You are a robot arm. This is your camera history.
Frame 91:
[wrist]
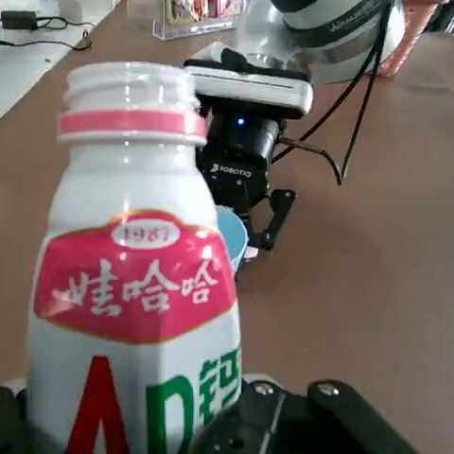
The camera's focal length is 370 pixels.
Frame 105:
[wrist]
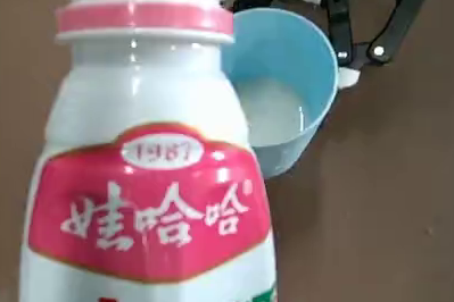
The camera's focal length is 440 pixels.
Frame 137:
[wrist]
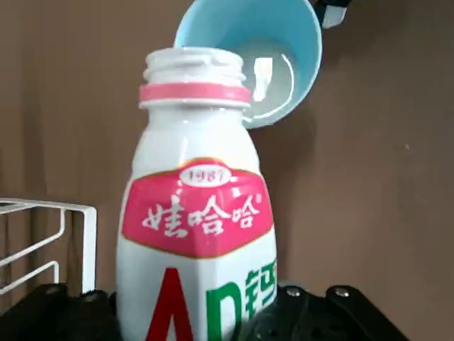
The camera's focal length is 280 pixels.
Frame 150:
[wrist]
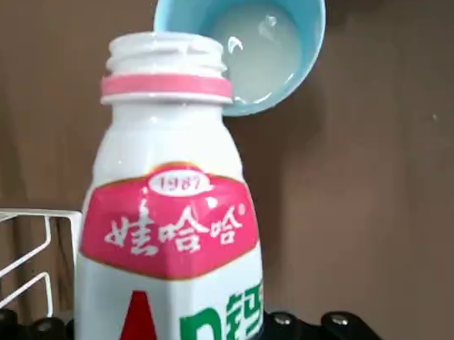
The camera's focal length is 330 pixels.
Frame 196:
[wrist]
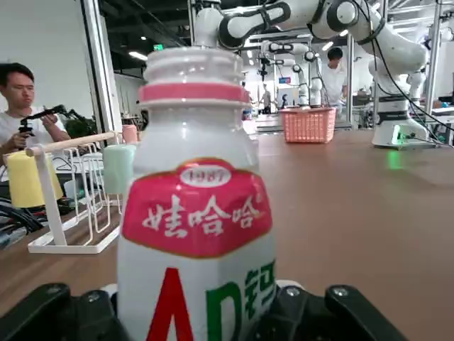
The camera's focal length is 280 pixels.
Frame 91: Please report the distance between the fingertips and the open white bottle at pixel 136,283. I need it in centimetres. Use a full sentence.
The distance from the fingertips to the open white bottle at pixel 136,283 is 8.6 centimeters.

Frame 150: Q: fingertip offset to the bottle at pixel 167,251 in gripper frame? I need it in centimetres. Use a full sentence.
For the tool tip to get to the bottle at pixel 167,251, move it 0.0 centimeters left, 4.2 centimeters up and 6.9 centimeters back.

